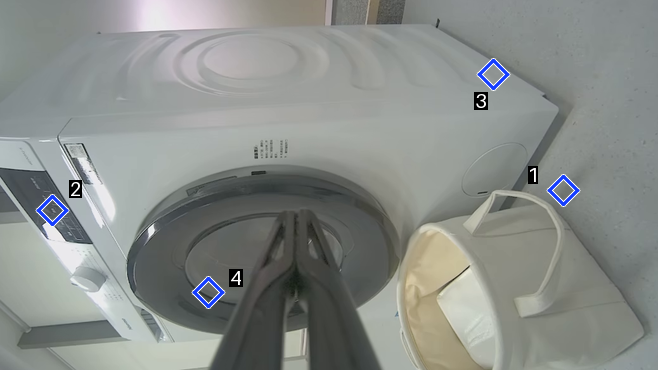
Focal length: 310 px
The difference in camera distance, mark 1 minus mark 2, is 9.2 cm.
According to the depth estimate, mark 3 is 56.7 cm from the camera.
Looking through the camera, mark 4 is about 63.1 cm away.
